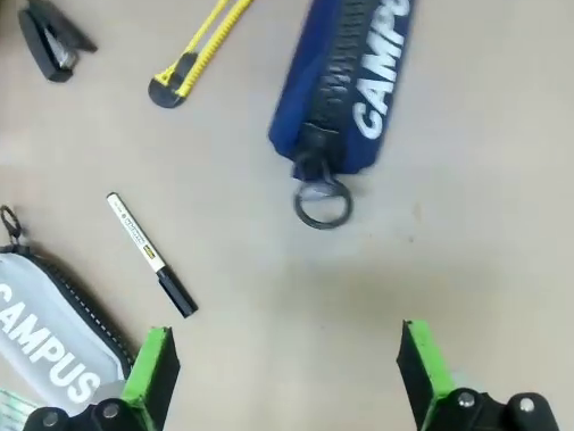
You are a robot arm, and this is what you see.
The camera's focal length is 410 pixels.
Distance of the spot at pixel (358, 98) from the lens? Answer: Roughly 25 cm from the viewpoint.
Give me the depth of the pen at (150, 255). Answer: 36 cm.
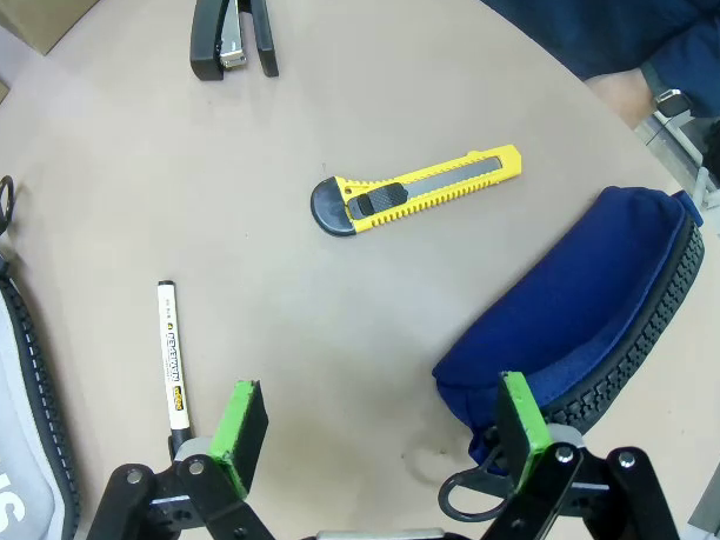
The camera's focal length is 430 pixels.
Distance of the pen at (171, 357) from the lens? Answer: Roughly 23 cm from the viewpoint.
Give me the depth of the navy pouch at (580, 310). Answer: 21 cm.
